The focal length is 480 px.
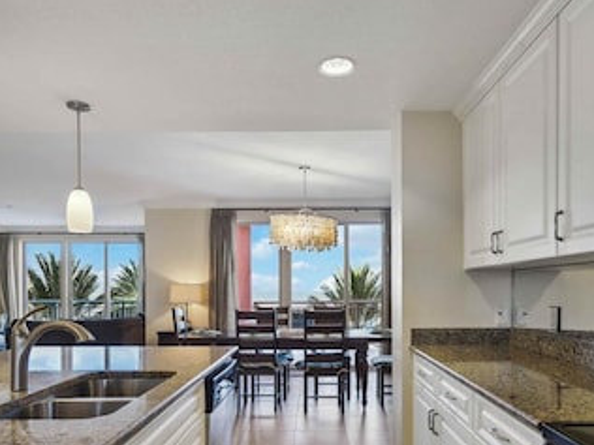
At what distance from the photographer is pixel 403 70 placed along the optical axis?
245cm

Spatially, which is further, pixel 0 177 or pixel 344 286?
pixel 344 286

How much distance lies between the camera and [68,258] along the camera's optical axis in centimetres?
956

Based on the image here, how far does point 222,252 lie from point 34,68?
4899 millimetres

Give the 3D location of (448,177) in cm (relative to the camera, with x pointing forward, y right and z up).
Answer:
(296, 94, 25)

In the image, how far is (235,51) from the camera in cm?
227

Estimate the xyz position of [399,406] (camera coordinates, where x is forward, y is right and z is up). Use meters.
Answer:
(2.80, 0.64, -1.16)

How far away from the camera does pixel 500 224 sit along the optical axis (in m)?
2.30

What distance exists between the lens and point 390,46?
2.21 metres

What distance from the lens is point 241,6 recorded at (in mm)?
1932

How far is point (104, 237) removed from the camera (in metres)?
9.54

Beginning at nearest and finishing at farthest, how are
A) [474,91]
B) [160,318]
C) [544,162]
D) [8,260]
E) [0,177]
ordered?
[544,162] → [474,91] → [0,177] → [160,318] → [8,260]

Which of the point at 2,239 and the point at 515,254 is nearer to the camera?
the point at 515,254

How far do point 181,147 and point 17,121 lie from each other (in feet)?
5.04

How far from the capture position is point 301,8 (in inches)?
76.2

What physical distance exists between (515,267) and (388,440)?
188 centimetres

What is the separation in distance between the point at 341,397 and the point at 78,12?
3.91 metres

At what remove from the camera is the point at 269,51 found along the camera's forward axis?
227 cm

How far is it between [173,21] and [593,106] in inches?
61.9

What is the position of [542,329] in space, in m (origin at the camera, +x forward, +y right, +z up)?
(2.43, 1.31, -0.58)

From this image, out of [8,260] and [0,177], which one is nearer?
[0,177]

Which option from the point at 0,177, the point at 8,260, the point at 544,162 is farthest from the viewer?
the point at 8,260

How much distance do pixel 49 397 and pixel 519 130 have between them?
2162mm
